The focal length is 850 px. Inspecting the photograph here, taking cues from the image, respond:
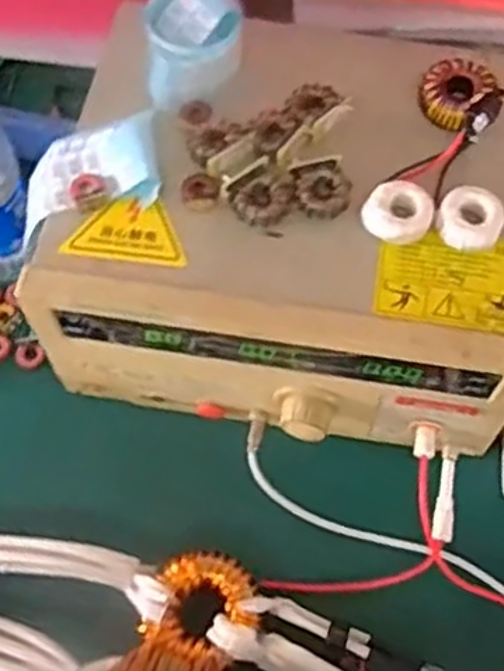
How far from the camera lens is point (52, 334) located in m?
0.567

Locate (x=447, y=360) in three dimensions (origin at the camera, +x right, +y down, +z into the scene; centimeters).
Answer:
(11.5, 1.4, 49.4)

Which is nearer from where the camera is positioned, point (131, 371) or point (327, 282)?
point (327, 282)

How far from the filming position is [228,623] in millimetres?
551

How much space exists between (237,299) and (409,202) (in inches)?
4.90

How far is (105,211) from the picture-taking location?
546 mm

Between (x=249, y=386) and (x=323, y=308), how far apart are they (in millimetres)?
128

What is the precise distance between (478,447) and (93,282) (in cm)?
29.2

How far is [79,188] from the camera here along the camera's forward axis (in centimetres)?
55.0

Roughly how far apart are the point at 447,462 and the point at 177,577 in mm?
207

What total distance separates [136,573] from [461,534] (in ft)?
0.794

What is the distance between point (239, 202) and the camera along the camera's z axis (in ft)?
1.755

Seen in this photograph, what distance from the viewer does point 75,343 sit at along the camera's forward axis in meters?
0.593

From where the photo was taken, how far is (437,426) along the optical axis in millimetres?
597

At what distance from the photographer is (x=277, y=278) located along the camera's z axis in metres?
0.525

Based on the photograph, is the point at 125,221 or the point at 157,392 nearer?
the point at 125,221

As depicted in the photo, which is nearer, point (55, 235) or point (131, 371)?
point (55, 235)

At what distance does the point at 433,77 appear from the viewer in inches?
22.32

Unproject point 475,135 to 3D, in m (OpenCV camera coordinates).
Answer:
(0.152, -0.136, 0.566)

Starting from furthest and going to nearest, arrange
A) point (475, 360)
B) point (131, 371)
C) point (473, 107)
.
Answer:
point (131, 371), point (473, 107), point (475, 360)

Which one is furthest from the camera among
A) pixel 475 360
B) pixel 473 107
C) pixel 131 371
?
pixel 131 371

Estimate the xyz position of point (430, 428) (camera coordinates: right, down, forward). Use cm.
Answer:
(12.6, 6.5, 59.7)

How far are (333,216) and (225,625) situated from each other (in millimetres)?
268
